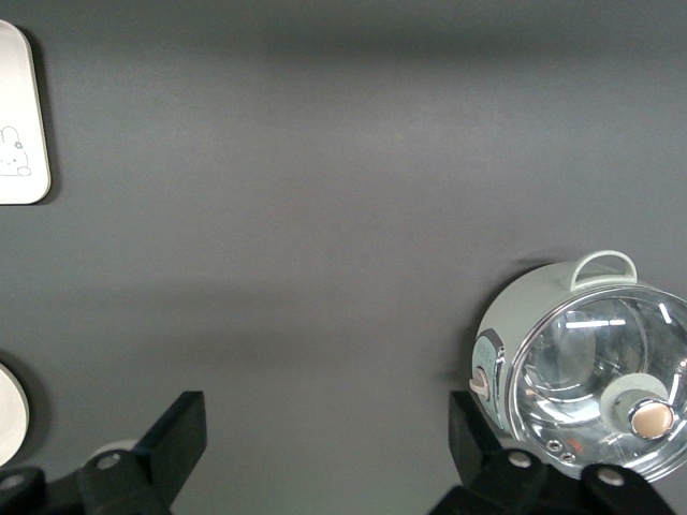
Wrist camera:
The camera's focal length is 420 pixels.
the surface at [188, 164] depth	536 mm
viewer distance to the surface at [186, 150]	533 mm
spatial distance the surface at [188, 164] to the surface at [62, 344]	319 mm
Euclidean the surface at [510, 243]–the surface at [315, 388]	339 mm
